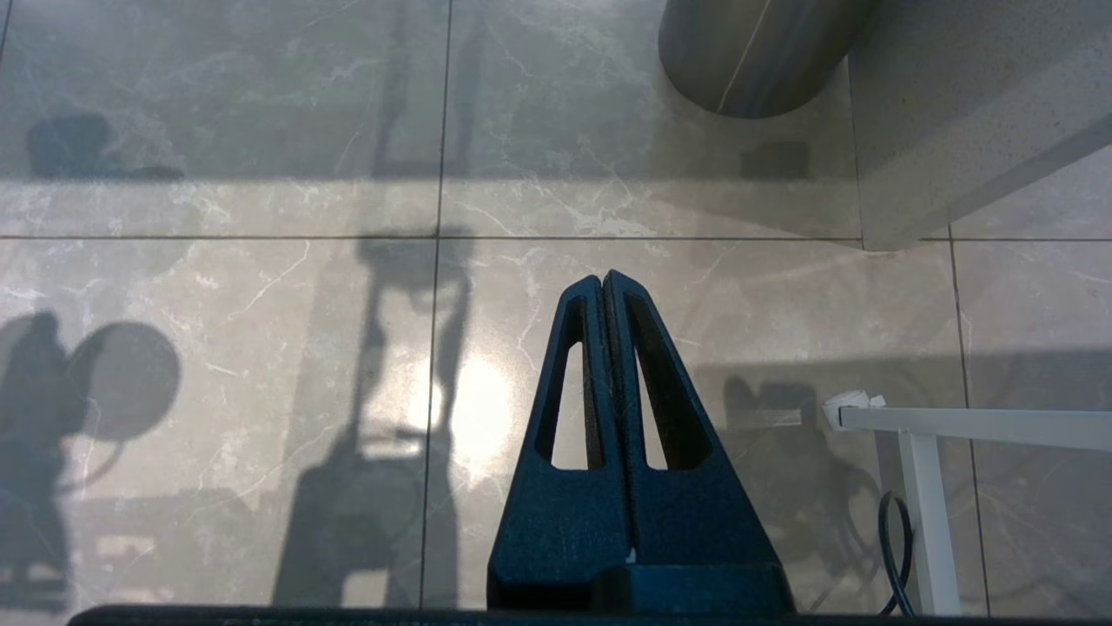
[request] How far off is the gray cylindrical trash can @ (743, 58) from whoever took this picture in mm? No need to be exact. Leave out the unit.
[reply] 575
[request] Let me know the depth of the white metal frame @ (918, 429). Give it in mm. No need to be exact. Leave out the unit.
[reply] 421
